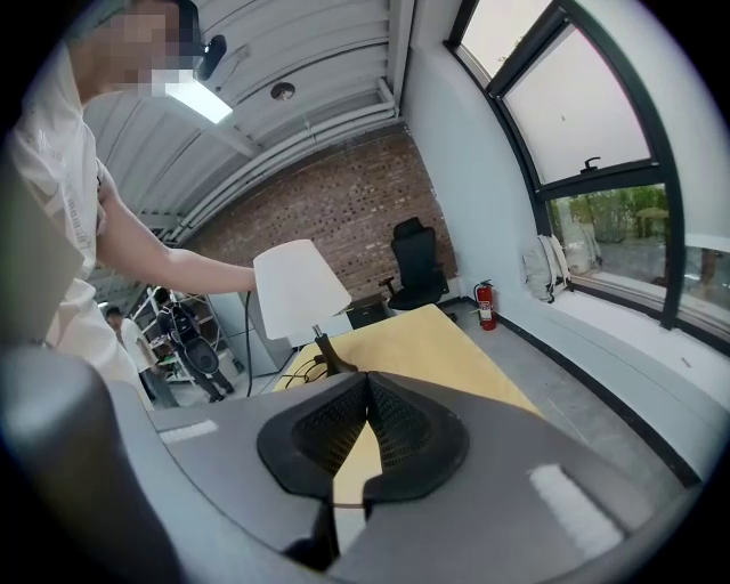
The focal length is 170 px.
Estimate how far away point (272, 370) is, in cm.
193.0
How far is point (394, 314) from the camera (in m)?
2.215
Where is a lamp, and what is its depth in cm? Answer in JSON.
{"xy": [300, 288], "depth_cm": 31.0}
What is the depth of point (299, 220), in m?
2.085
